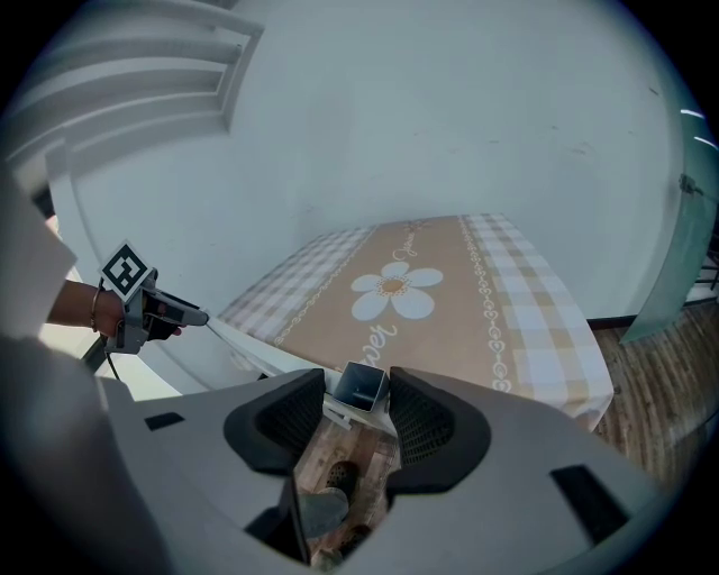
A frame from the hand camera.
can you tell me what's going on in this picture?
a gripper is near the edge of a table with a tan and white checked flower tablecloth, with a small open square container between its jaws and a person's hand holding another device on the left.
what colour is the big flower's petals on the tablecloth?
white
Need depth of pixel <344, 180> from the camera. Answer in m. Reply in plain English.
From the lens, pixel <344, 180> is about 0.696 m away.
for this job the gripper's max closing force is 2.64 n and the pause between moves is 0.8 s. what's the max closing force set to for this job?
the max closing force is 2.64 n.
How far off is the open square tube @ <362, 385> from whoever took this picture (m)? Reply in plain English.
The depth of the open square tube @ <362, 385> is 0.101 m.
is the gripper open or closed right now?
partly open
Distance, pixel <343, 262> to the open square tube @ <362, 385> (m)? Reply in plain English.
From pixel <343, 262> to the open square tube @ <362, 385> it is 0.385 m.
